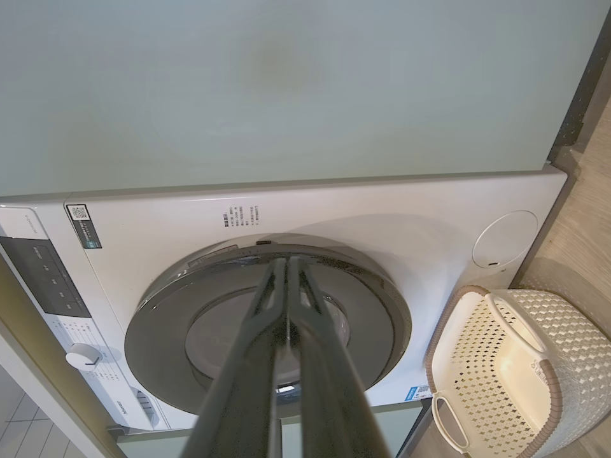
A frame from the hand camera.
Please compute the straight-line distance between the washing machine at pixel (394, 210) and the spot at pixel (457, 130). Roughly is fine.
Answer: 12 cm
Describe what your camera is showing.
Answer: Your dark gripper is in front of a white front-loading washing machine with a round grey door, with a perforated cream basket on the wooden floor beside it and a pale cabinet panel alongside.
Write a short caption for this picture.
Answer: A gripper reaches towards a front-loading washing machine beside a laundry basket.
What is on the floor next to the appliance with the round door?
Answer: A cream-coloured plastic basket
